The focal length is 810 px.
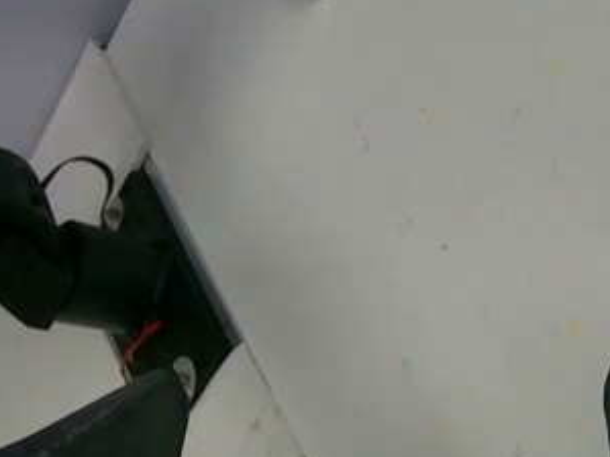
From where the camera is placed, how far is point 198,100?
22.31 inches

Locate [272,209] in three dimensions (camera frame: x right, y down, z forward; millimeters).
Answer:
(-17, -10, 465)

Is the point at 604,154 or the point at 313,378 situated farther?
the point at 313,378

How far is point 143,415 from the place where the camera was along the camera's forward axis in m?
0.129

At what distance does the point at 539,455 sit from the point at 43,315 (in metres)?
0.299

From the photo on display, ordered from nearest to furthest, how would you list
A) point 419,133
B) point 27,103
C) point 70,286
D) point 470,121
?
point 470,121 < point 419,133 < point 70,286 < point 27,103

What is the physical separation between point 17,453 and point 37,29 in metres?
0.666

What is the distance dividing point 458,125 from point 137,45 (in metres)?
0.380

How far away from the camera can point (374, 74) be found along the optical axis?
0.421 metres

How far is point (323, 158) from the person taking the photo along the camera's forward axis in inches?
17.24

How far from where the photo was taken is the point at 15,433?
0.677 meters

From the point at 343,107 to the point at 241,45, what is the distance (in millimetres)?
130

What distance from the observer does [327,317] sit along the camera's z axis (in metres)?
0.403

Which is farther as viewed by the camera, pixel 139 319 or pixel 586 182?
pixel 139 319

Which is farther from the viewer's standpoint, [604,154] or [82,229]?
[82,229]

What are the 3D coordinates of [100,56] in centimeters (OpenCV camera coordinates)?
(-16.6, -14.2, 70.7)

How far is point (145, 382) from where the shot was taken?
0.135m

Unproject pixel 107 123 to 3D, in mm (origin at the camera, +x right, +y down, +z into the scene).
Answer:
(-154, -82, 672)

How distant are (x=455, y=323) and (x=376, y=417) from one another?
6.0 centimetres

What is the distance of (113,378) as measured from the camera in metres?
0.569

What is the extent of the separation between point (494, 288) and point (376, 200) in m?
0.092

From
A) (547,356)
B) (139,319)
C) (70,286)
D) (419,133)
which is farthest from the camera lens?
(139,319)

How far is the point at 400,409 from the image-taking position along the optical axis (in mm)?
347
